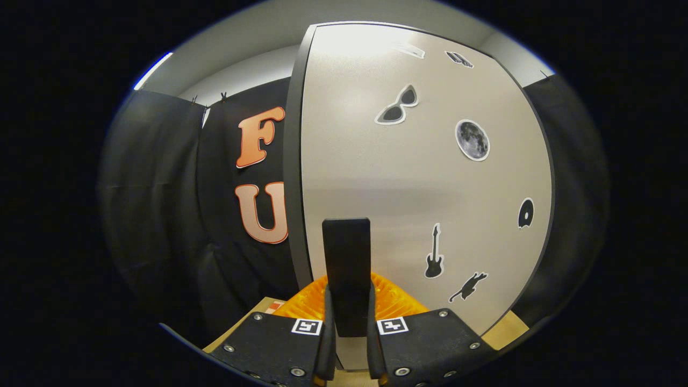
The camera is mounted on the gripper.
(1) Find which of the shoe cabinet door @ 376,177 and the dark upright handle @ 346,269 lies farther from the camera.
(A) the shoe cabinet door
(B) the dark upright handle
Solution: (A) the shoe cabinet door
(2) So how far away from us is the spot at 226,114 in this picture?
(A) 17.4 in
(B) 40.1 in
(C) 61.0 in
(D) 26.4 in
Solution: (D) 26.4 in
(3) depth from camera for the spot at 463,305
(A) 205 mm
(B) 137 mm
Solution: (B) 137 mm
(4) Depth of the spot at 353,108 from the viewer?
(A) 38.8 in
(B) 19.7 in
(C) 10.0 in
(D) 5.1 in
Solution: (D) 5.1 in
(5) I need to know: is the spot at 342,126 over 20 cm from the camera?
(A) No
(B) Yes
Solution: (A) No
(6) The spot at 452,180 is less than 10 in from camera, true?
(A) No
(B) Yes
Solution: (B) Yes
